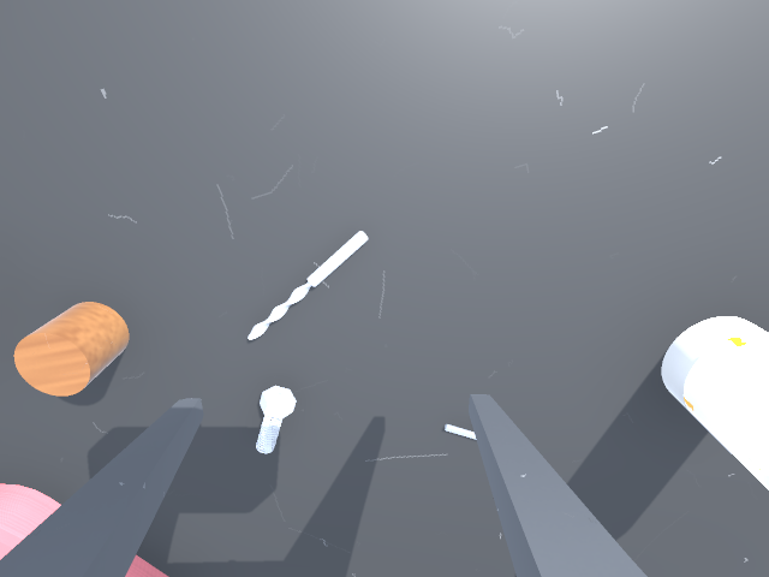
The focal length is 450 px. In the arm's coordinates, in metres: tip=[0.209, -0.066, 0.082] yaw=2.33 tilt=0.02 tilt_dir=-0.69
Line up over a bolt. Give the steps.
Bolt: at (274, 411)
Going straight down, the gripper lands at: (350, 311)
Gap right in the picture ≈ -0.030 m
Gap up in the picture ≈ -0.039 m
Picture right, in the arm's axes = (cos(yaw), sin(yaw)) = (cos(2.33), sin(2.33)) = (-0.688, 0.725)
Picture up, in the arm's axes = (-sin(yaw), cos(yaw)) = (-0.725, -0.688)
Move = gap right × picture right + gap up × picture up = -0.030 × (-0.688, 0.725) + (-0.039) × (-0.725, -0.688) = (0.049, 0.005) m
New position = tip + move = (0.209, -0.066) + (0.049, 0.005) = (0.258, -0.061) m
Distance to move = √(0.049² + 0.005²) = 0.049 m
Lined up already (within 0.02 m)? 0.049 ≥ 0.02, so no
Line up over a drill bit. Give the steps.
Drill bit: at (311, 281)
Going straight down, the gripper lands at: (350, 311)
Gap right in the picture ≈ -0.014 m
Gap up in the picture ≈ 0.014 m
Picture right, in the arm's axes = (cos(yaw), sin(yaw)) = (cos(2.33), sin(2.33)) = (-0.688, 0.725)
Picture up, in the arm's axes = (-sin(yaw), cos(yaw)) = (-0.725, -0.688)
Move = gap right × picture right + gap up × picture up = -0.014 × (-0.688, 0.725) + 0.014 × (-0.725, -0.688) = (-0.001, -0.020) m
New position = tip + move = (0.209, -0.066) + (-0.001, -0.020) = (0.208, -0.086) m
Distance to move = √((-0.001)² + (-0.020)²) = 0.02002 m
Lined up already (within 0.02 m)? 0.02002 ≥ 0.02, so no
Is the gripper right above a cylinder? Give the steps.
Cylinder: at (71, 349)
Going straight down, the gripper lands at: (350, 311)
Gap right in the picture ≈ -0.093 m
Gap up in the picture ≈ -0.002 m
Picture right, in the arm's axes = (cos(yaw), sin(yaw)) = (cos(2.33), sin(2.33)) = (-0.688, 0.725)
Picture up, in the arm's axes = (-sin(yaw), cos(yaw)) = (-0.725, -0.688)
Move = gap right × picture right + gap up × picture up = -0.093 × (-0.688, 0.725) + (-0.002) × (-0.725, -0.688) = (0.065, -0.066) m
New position = tip + move = (0.209, -0.066) + (0.065, -0.066) = (0.274, -0.132) m
Distance to move = √(0.065² + (-0.066)²) = 0.093 m
Lined up (within 0.02 m)? 0.093 ≥ 0.02, so no
